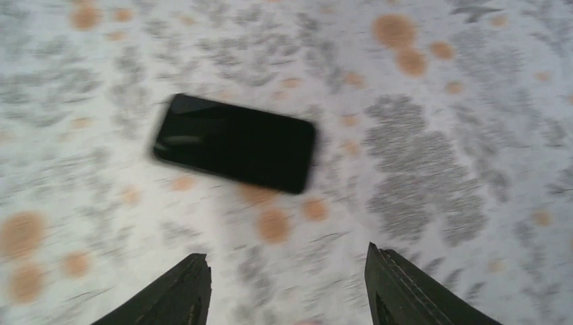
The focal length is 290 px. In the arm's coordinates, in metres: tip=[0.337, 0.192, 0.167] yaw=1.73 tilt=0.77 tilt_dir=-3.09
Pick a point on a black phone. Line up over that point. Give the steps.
Black phone: pixel (245, 145)
Spot straight below the gripper: (277, 263)
Error right in the picture ≈ -0.031 m
Error up in the picture ≈ 0.101 m
Picture right, in the arm's axes = (cos(yaw), sin(yaw)) = (cos(1.73), sin(1.73)) = (-0.159, 0.987)
Picture up, in the arm's axes = (-sin(yaw), cos(yaw)) = (-0.987, -0.159)
Move = error right × picture right + error up × picture up = -0.031 × (-0.159, 0.987) + 0.101 × (-0.987, -0.159) = (-0.095, -0.047) m
Target = tip + move = (0.337, 0.192) + (-0.095, -0.047) = (0.242, 0.145) m
Distance to move = √((-0.095)² + (-0.047)²) = 0.106 m
Lined up to begin with (within 0.02 m)? 0.106 ≥ 0.02, so no
